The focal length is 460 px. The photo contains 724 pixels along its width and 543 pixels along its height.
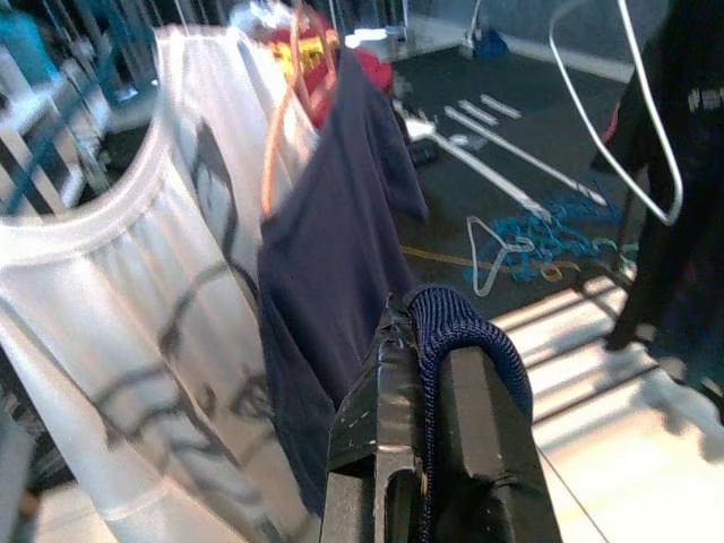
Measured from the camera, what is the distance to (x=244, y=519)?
15.44 inches

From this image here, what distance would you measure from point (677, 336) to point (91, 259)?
869 millimetres

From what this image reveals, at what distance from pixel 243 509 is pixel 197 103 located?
0.325 metres

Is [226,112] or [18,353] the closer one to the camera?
[18,353]

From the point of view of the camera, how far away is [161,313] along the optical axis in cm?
31.7

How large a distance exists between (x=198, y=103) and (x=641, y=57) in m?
0.639

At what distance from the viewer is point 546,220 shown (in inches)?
54.83

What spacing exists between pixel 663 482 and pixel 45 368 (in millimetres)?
955

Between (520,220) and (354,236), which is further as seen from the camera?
(520,220)

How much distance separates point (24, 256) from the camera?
0.253 meters

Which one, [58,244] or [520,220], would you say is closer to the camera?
[58,244]

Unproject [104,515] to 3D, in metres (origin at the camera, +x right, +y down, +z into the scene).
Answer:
(-0.173, 0.162, 0.305)

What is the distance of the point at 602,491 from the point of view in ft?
2.680

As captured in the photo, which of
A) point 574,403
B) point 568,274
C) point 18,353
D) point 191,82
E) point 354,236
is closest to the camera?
point 18,353

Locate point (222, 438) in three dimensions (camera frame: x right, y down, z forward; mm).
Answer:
(-113, 132, 362)

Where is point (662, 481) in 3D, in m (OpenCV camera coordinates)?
(0.524, 0.374, 0.816)

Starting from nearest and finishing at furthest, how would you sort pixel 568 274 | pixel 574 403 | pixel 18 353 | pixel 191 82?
1. pixel 18 353
2. pixel 191 82
3. pixel 574 403
4. pixel 568 274

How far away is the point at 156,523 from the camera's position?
0.333m

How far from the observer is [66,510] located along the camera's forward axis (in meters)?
0.933

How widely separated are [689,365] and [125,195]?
894 millimetres

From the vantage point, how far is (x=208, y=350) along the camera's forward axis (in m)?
0.342

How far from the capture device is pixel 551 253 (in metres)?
1.273

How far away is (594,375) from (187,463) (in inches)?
35.34
